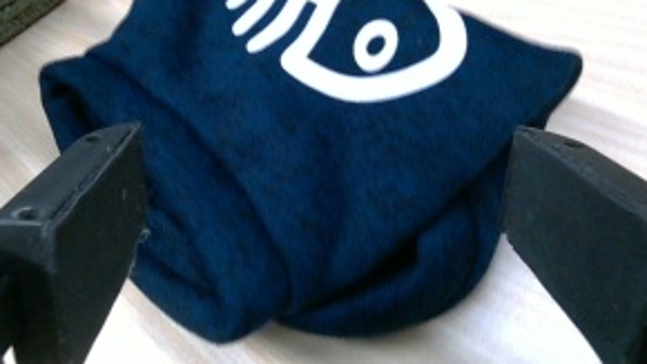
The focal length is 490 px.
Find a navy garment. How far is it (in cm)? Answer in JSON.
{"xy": [331, 106], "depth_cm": 19.7}
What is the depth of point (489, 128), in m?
0.163
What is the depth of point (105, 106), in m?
0.211
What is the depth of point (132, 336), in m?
0.194
